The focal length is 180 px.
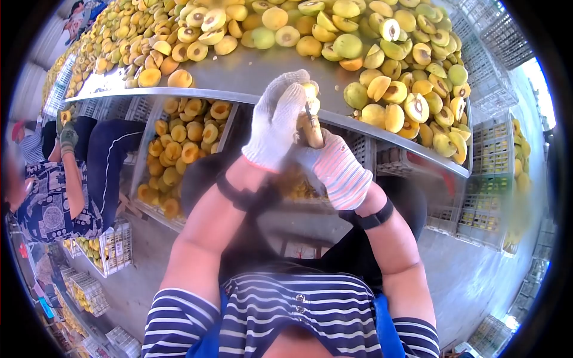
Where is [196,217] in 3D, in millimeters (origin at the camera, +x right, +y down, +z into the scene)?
(-135, 64, 266)

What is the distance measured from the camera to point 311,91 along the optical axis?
0.739 feet

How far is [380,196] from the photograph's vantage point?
248 millimetres

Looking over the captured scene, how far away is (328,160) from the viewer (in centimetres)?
24.2

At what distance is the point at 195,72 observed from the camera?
0.413 meters

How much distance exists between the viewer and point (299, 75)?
0.214 m

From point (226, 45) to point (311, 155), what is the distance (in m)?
0.393

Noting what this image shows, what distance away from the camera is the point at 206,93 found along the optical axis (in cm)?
34.2

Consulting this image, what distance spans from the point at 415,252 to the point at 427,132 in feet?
0.922

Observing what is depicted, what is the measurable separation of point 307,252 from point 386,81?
27.79 inches

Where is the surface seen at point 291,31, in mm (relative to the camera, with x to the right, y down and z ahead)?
(26, -361, 348)

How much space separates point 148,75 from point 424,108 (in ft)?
2.443

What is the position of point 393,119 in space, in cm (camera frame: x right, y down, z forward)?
(22.2, -11.3, 29.7)

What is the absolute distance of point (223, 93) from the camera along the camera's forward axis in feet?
1.128

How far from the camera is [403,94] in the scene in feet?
0.947

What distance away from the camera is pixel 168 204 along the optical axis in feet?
1.867
